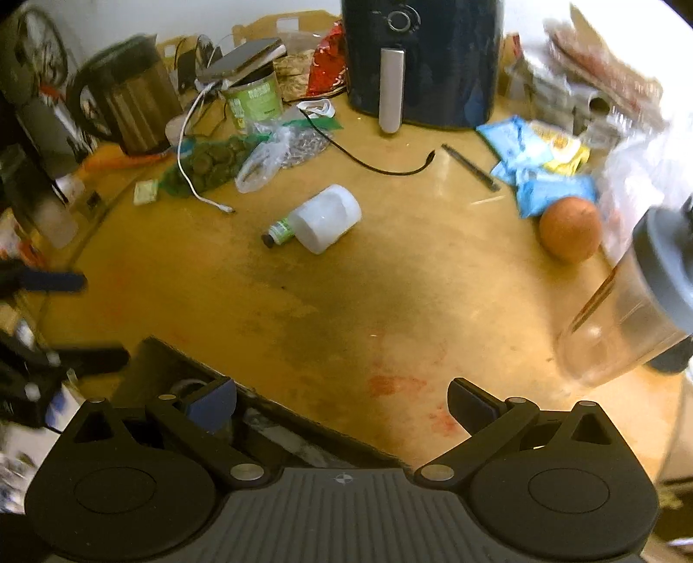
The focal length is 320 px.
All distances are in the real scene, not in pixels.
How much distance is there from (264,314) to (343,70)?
505 mm

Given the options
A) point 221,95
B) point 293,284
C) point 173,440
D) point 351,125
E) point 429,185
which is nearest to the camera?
point 173,440

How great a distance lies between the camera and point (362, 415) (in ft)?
0.869

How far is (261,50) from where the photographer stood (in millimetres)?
395

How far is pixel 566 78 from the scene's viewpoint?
28.0 centimetres

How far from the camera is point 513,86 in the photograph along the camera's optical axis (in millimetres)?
519

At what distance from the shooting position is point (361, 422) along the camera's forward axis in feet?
0.859

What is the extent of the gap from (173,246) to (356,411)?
0.320m

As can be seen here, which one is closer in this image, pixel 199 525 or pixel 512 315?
pixel 199 525

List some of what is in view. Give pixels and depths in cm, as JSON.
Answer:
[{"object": "white jar", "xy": [325, 224], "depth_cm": 31.3}, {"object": "green tube", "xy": [279, 231], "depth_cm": 35.3}]

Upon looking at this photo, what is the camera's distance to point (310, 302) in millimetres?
327

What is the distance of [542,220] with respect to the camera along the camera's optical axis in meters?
0.317

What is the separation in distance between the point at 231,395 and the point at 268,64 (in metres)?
0.549

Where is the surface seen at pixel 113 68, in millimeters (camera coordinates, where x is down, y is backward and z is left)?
(-429, -363, 423)

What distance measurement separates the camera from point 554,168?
14.28 inches

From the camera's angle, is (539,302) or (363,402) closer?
(363,402)

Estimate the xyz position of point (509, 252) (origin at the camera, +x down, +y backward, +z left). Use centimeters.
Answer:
(-5.6, -33.3, -18.9)

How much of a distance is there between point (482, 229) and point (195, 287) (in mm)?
344
